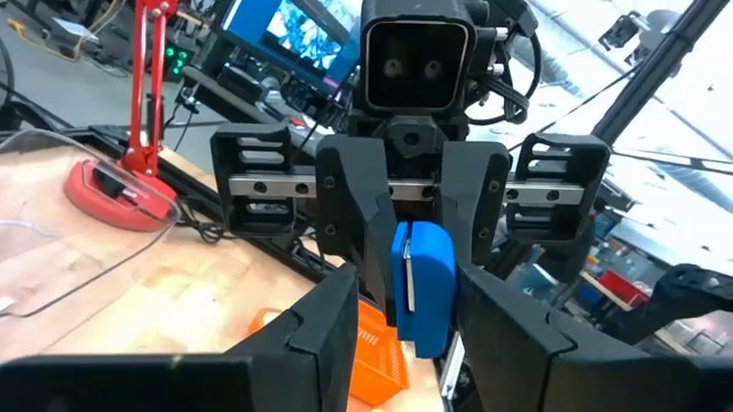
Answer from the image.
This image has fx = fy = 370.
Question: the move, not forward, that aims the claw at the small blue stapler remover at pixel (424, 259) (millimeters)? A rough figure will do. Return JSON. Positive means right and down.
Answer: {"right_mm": 5, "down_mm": -9}

